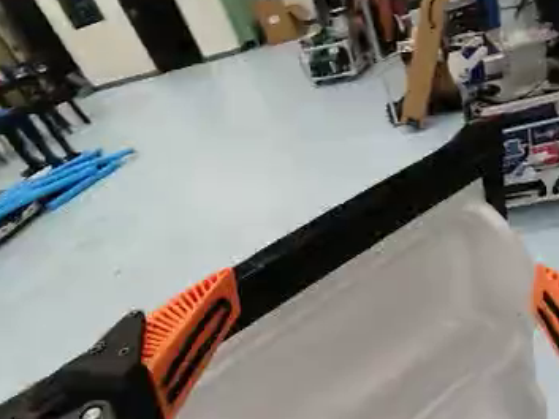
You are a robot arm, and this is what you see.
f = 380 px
(1) What's the camera depth reading for the surface at 129,18 (feet)? Digits only.
Solution: 22.6
(2) Which is closest to the camera between the surface at 436,43 and the surface at 273,184?
Solution: surface at 436,43
(3) Which of the surface at 62,59 or the surface at 157,320 is the shorter distance from the camera?
Solution: surface at 157,320
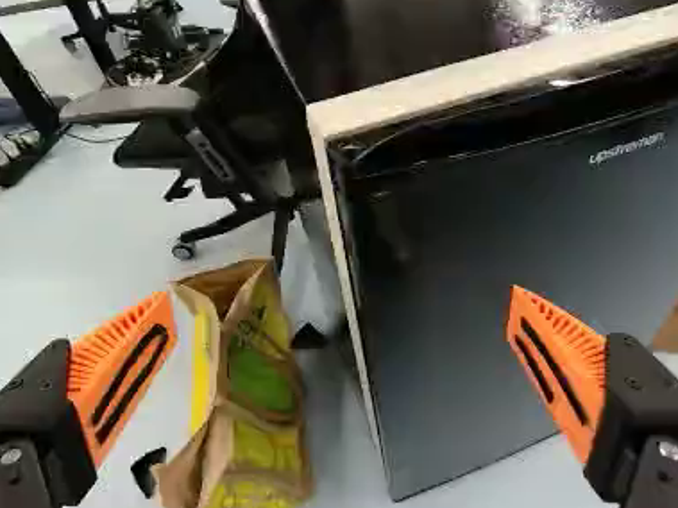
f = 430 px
(4) What's the camera depth reading for the surface at 20,122 (feet)? Digits only.
Solution: 7.4
(5) Which is closest to the camera between the surface at 68,84 and the surface at 480,399?
Solution: surface at 480,399
(6) Which of the surface at 591,106 or the surface at 8,133 is the shorter distance from the camera?
Solution: surface at 591,106
